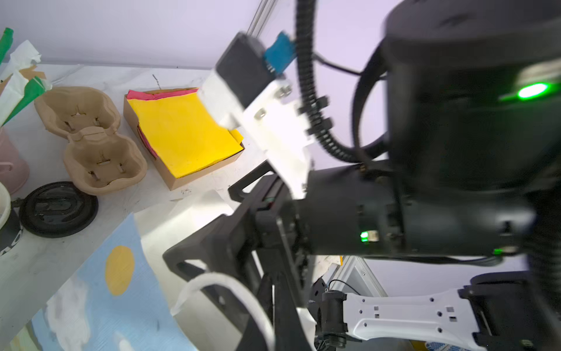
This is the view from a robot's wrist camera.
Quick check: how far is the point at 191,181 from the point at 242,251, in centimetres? approximately 42 cm
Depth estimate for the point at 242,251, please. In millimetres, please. approximately 102 mm
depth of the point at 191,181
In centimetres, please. approximately 47 cm
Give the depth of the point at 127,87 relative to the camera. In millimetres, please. approximately 494 mm
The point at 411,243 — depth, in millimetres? approximately 105 mm
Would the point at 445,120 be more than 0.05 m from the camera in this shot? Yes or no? yes
